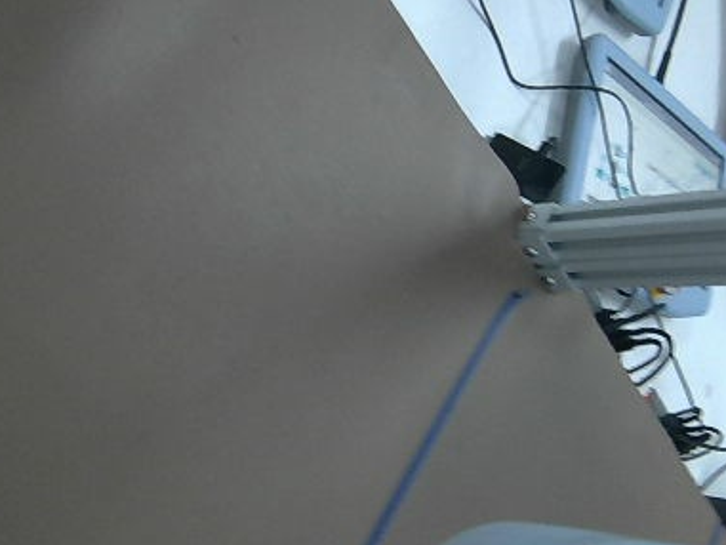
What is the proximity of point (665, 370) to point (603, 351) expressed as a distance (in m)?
0.280

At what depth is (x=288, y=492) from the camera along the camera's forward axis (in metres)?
0.525

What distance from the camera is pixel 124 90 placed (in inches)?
17.50

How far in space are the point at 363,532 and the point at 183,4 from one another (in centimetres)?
33.5

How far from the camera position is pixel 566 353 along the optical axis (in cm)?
74.0

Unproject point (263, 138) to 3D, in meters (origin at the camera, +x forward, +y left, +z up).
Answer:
(0.518, 0.058, 0.079)

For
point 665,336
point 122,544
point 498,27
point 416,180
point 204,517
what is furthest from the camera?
point 665,336

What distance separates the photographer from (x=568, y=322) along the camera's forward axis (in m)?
0.747

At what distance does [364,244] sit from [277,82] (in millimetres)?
119

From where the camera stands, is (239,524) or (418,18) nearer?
(239,524)

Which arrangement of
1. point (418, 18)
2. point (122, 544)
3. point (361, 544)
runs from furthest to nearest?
point (418, 18), point (361, 544), point (122, 544)

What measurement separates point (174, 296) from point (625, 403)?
1.662ft

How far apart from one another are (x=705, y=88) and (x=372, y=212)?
72.8 centimetres

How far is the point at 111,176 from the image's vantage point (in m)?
0.441

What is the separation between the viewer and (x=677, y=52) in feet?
3.499

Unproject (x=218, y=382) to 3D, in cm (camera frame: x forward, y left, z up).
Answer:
(49.9, 8.2, -6.2)

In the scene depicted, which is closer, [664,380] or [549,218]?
[549,218]

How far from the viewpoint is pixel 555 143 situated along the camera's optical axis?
856 millimetres

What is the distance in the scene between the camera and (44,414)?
1.376ft

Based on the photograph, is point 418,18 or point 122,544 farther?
point 418,18

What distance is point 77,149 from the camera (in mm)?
426

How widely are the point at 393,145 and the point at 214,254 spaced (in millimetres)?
167

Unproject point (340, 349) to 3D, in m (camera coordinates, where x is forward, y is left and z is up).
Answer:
(0.557, 0.014, -0.049)
